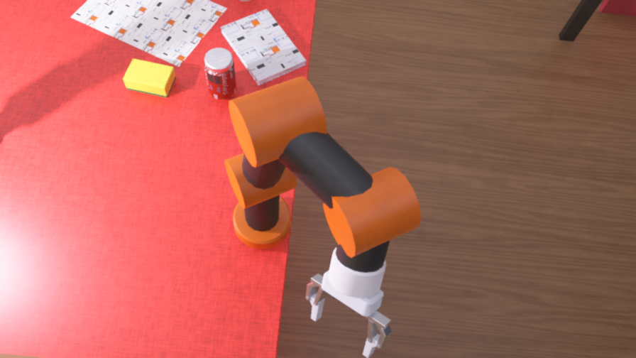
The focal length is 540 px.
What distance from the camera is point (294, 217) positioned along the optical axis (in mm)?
1810

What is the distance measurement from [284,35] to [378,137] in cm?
80.7

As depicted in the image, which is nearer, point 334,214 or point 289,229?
point 334,214

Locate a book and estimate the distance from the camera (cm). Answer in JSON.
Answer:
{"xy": [262, 47], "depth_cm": 124.2}

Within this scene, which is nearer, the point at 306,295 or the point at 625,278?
the point at 306,295

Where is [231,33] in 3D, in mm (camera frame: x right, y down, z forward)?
(-203, -340, 1255)

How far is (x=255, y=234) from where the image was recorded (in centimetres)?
100.1

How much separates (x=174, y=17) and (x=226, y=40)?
145mm

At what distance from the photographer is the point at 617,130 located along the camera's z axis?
6.856 feet

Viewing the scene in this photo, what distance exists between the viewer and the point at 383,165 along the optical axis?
193.3 cm

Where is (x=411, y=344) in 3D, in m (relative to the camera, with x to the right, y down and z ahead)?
(0.284, 0.505, 1.639)

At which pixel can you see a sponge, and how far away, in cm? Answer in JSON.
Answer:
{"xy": [150, 78], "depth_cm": 115.0}

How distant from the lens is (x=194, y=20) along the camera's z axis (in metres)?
1.28

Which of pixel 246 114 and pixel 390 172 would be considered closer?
pixel 246 114

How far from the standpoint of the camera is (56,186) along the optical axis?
105.4cm

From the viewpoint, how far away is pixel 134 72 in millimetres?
1155

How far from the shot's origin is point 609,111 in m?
2.13

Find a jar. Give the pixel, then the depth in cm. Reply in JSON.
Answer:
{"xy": [220, 73], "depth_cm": 110.3}

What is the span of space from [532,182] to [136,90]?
1.42m

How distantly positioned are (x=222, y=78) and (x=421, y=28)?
138.8 cm
